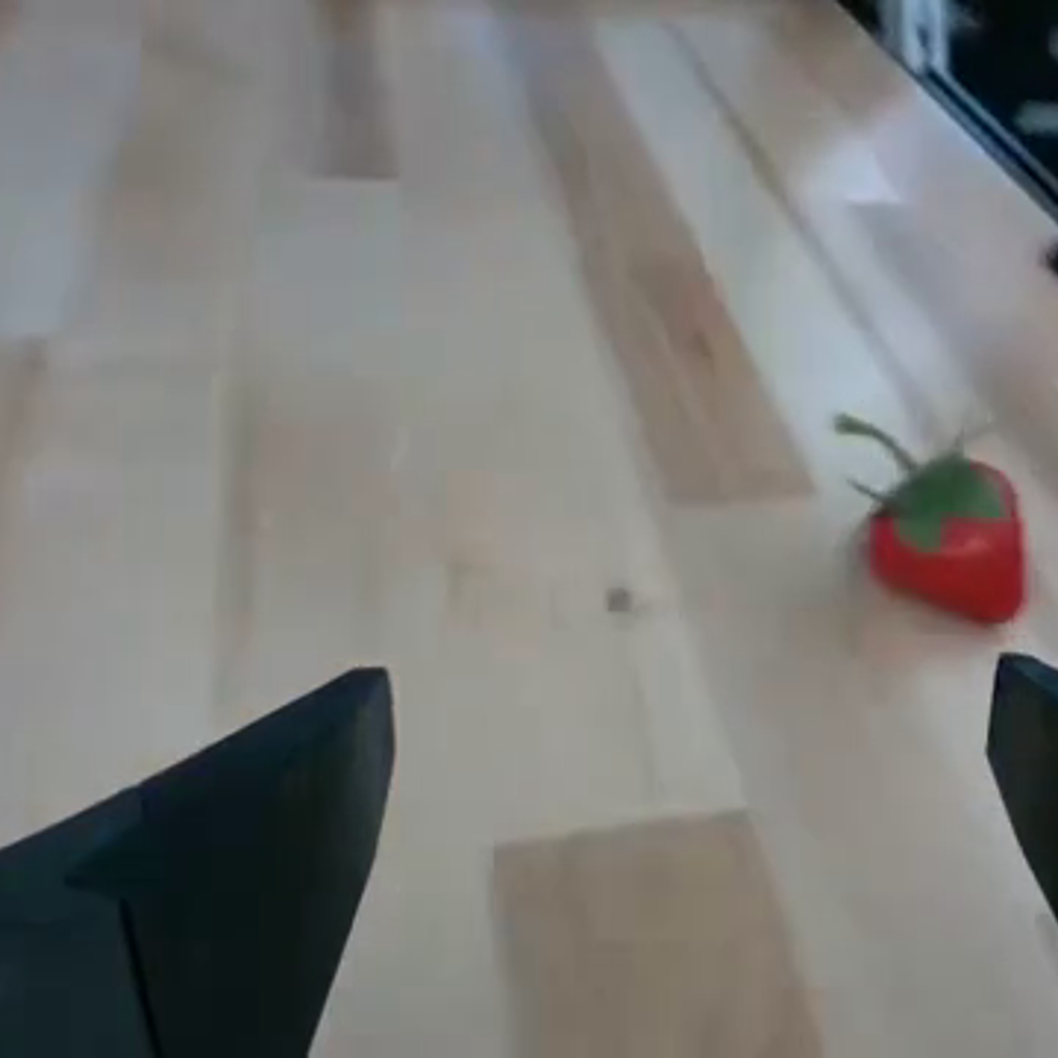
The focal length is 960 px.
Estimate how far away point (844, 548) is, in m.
0.216
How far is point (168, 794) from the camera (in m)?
0.074
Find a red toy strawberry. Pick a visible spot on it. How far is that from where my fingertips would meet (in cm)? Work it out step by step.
Where the fingertips would meet: pixel (686, 706), depth: about 11.0 cm
Red toy strawberry: pixel (944, 518), depth: about 19.0 cm
Forward = object depth - fingertip depth = 19.0 - 11.0 = 8.0 cm
Right of the fingertips: about 5.9 cm
Down from the fingertips: about -2.3 cm
Total distance = sqrt(forward^2 + right^2 + down^2) = sqrt(8.0^2 + 5.9^2 + (-2.3)^2) = 10.2 cm
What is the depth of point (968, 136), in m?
0.385
